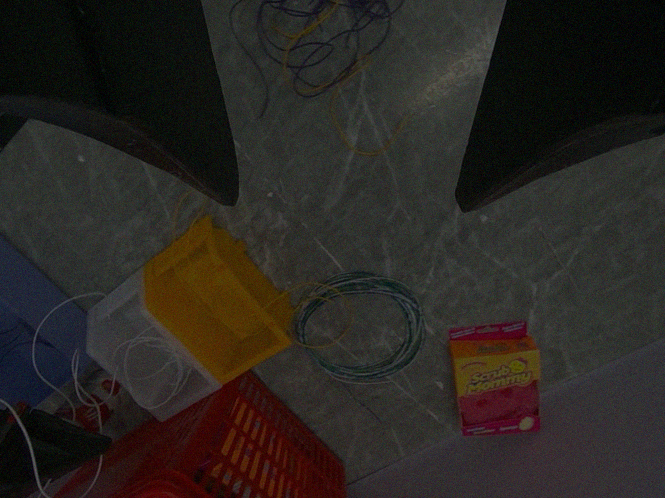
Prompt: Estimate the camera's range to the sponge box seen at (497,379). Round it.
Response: Around 0.52 m

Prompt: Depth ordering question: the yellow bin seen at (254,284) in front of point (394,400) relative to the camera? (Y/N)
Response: Y

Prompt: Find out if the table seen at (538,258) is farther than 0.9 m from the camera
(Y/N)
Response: N

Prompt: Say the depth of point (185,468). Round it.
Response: Around 0.40 m

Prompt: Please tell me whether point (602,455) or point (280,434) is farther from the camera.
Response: Point (280,434)

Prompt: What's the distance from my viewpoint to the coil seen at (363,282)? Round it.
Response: Around 0.53 m

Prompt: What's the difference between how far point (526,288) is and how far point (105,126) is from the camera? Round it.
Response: Around 0.43 m

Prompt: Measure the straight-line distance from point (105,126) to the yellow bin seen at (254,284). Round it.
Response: Around 0.43 m

